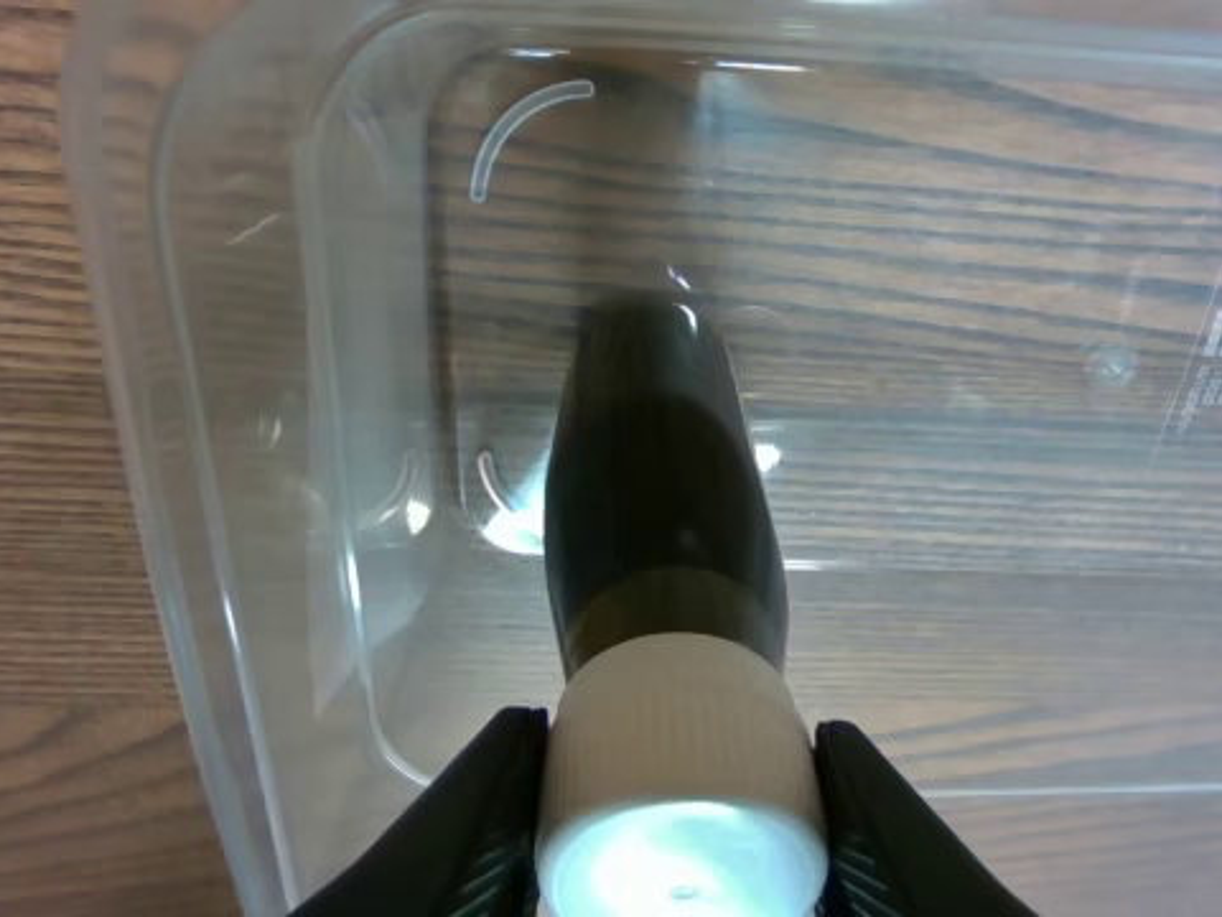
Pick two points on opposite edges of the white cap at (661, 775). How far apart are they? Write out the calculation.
Real span ~ 2.6 cm
Opposite edges: (546, 775), (813, 775)
Span in the image = 813 - 546 = 267 px
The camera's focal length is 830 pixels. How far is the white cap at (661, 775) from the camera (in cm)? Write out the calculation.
Distance from the camera = focal length * real span / span in the image = 830 * 2.6 / 267 = 8.1 cm
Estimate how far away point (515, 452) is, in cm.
18.6
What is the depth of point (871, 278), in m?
0.174
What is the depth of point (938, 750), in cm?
24.2
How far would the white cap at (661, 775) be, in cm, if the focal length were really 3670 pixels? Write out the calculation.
Distance from the camera = focal length * real span / span in the image = 3670 * 2.6 / 267 = 35.7 cm
